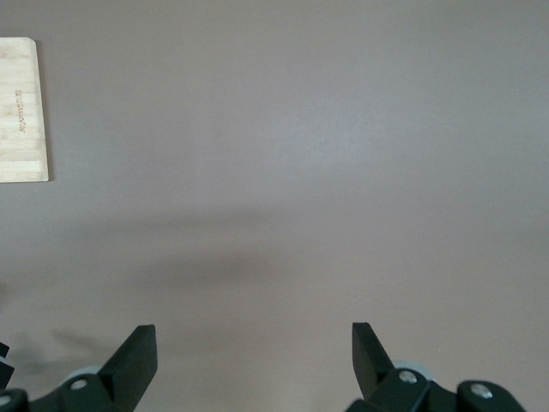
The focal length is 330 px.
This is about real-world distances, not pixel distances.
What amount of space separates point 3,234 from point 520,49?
0.971 meters

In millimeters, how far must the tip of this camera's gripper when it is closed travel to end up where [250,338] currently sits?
495

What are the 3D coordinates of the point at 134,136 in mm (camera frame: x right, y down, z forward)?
(-251, -124, 582)

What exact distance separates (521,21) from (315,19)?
1.155 feet

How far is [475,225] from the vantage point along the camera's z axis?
598mm

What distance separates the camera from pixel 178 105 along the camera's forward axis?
22.68 inches

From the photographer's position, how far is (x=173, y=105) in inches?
22.68

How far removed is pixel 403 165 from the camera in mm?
587

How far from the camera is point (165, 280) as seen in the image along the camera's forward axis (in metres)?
0.609

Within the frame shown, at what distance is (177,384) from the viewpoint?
0.630 m

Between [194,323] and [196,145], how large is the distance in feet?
1.072

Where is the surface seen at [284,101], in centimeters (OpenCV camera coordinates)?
(1.3, -18.3, 57.5)

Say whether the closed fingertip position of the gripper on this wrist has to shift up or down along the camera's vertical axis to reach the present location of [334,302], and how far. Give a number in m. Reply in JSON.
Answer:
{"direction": "down", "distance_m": 0.116}

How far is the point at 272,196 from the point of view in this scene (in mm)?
593

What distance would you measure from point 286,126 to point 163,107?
0.216 m

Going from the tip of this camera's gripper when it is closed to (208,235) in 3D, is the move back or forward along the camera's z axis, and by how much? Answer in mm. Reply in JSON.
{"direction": "forward", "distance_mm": 436}

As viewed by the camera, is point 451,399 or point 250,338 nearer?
point 451,399

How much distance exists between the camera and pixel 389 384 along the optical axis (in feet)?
0.333

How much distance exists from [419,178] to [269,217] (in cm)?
27.5

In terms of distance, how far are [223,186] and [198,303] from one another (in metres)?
0.221

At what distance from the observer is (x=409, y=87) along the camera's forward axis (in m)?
0.573

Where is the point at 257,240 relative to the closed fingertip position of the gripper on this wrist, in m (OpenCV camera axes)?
(-0.023, 0.001, 0.437)

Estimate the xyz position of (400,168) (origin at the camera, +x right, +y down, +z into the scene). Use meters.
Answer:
(0.219, -0.069, 0.588)

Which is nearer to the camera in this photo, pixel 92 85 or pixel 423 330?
pixel 92 85
